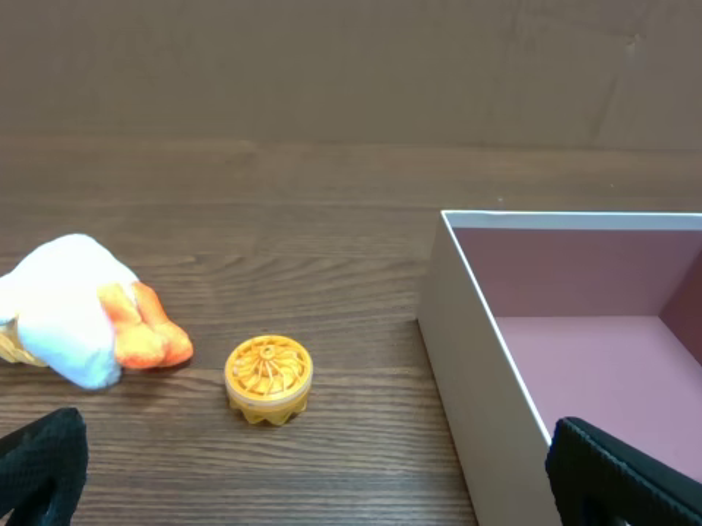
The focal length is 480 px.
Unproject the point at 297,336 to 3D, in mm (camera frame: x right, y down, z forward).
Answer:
(-37, 51, 328)

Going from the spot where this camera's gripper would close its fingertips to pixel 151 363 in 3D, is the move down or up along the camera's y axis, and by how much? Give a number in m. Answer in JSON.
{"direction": "down", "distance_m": 0.020}

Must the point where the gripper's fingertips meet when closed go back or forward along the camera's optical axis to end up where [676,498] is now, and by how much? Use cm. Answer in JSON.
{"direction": "back", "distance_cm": 2.9}

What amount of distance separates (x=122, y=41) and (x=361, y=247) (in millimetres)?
366

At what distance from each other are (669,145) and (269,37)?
53.1 cm

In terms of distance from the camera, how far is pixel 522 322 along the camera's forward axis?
0.359 m

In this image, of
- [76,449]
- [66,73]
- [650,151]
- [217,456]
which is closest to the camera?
[76,449]

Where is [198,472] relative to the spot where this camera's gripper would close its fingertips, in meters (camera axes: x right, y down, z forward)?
(-0.074, 0.076, 0.149)

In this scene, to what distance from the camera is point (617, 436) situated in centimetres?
28.7

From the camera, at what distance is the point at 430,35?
539 millimetres

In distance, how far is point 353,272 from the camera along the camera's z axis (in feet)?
1.285

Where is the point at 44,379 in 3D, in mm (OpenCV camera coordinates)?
(-190, 72, 281)

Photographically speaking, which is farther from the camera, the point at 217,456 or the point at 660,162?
the point at 660,162

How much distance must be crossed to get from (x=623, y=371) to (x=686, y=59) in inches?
17.78

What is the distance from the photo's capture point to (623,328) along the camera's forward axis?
14.29 inches

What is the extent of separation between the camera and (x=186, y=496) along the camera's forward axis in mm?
233

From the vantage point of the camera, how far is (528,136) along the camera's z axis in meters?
0.623

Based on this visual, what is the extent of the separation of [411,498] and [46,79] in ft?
1.930

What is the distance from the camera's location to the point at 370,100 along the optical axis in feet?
1.897

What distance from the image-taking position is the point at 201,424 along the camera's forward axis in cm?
26.6

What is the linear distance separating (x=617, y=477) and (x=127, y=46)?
598 millimetres

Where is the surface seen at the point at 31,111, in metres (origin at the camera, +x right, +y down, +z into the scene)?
(-0.390, -0.185, 0.552)

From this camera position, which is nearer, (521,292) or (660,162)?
(521,292)

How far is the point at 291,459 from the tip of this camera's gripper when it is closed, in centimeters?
17.8

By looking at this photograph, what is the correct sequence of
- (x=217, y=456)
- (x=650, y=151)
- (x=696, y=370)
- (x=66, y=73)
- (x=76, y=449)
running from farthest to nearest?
(x=650, y=151) > (x=66, y=73) > (x=696, y=370) > (x=217, y=456) > (x=76, y=449)

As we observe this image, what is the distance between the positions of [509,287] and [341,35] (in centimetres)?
35.3

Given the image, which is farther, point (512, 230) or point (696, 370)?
point (696, 370)
